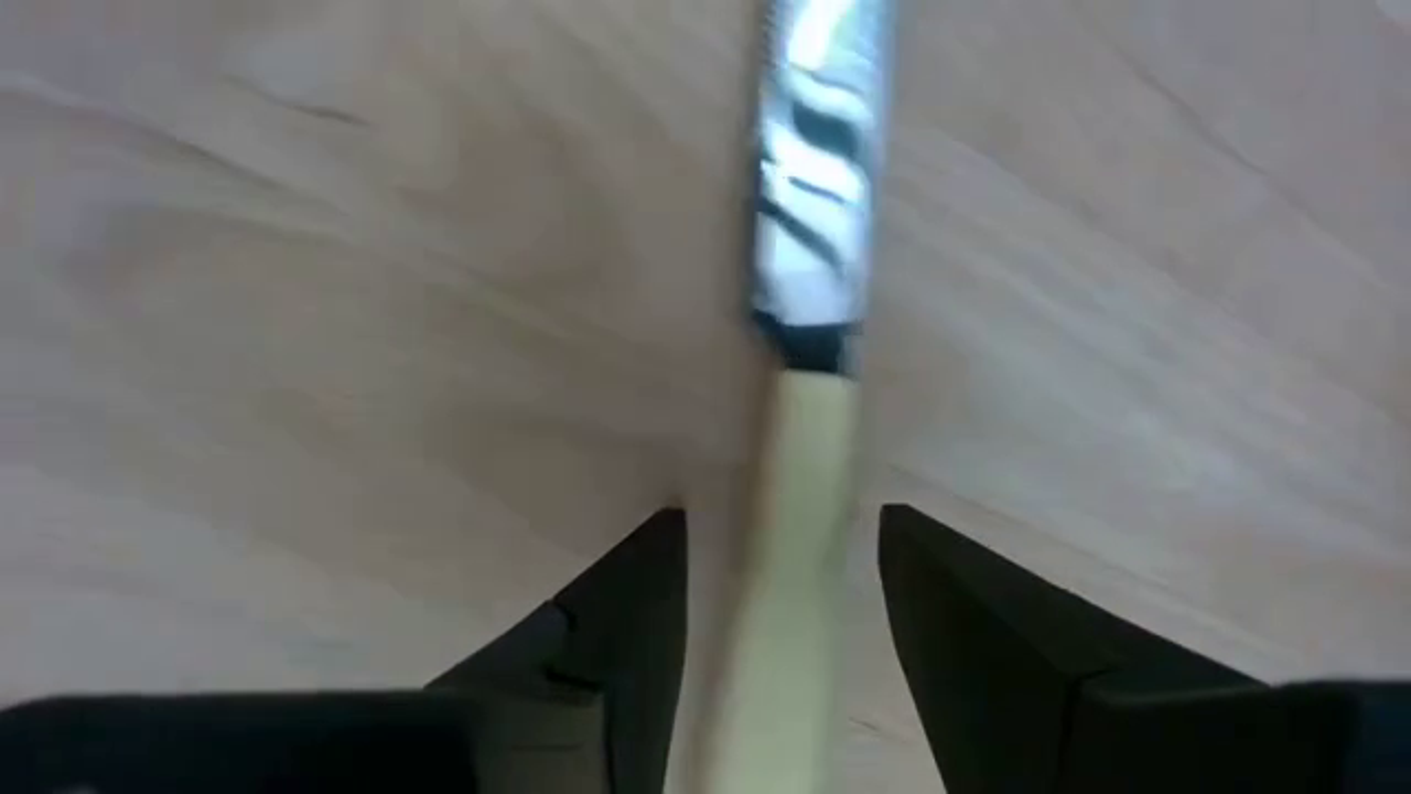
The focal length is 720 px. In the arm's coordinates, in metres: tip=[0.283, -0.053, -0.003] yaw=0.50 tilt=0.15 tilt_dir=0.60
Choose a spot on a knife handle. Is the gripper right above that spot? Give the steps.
Knife handle: at (799, 530)
Where the gripper would land: (772, 519)
Gap right in the image ≈ 0.004 m
Gap up in the image ≈ -0.002 m
Image right, in the arm's axes = (cos(yaw), sin(yaw)) = (cos(0.50), sin(0.50)) = (0.878, 0.479)
Image up, in the arm's axes = (-sin(yaw), cos(yaw)) = (-0.479, 0.878)
Move = gap right × image right + gap up × image up = 0.004 × (0.878, 0.479) + (-0.002) × (-0.479, 0.878) = (0.004, 0.000) m
New position = tip + move = (0.283, -0.053) + (0.004, 0.000) = (0.287, -0.053) m
Length of the move = √(0.004² + 0.000²) = 0.004 m
Lined up (within 0.02 m)? 0.004 < 0.02, so yes
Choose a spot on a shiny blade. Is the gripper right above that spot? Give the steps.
Shiny blade: at (816, 144)
Where the gripper would land: (772, 519)
Gap right in the image ≈ 0.009 m
Gap up in the image ≈ 0.056 m
Image right, in the arm's axes = (cos(yaw), sin(yaw)) = (cos(0.50), sin(0.50)) = (0.878, 0.479)
Image up, in the arm's axes = (-sin(yaw), cos(yaw)) = (-0.479, 0.878)
Move = gap right × image right + gap up × image up = 0.009 × (0.878, 0.479) + 0.056 × (-0.479, 0.878) = (-0.019, 0.053) m
New position = tip + move = (0.283, -0.053) + (-0.019, 0.053) = (0.264, 0.000) m
Length of the move = √((-0.019)² + 0.053²) = 0.056 m
Lined up (within 0.02 m)? 0.056 ≥ 0.02, so no
